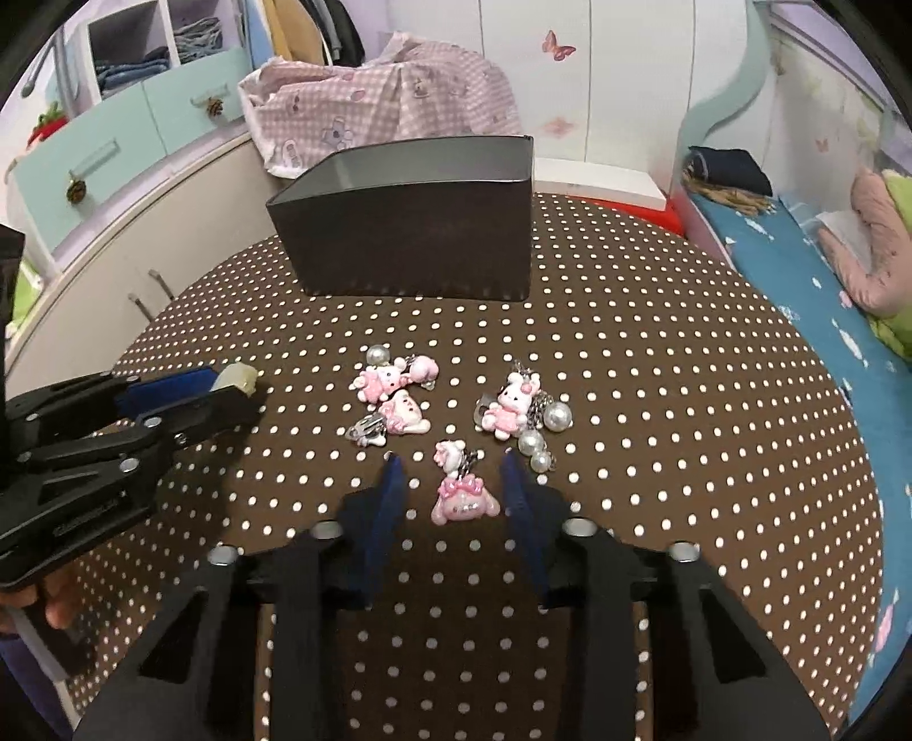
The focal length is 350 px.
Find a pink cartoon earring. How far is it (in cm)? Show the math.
Location: (463, 497)
Endpoints: (454, 440), (467, 520)
Apparent size = √((467 - 454)² + (520 - 440)²) = 81 px
True size ≈ 2.9 cm
Distance = focal length · true size / apparent size = 350 · 2.9 / 81 = 12.5 cm
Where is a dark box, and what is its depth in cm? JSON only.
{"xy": [416, 217], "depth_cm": 15.4}
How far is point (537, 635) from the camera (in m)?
0.090
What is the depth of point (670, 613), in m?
0.048
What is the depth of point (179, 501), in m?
0.131
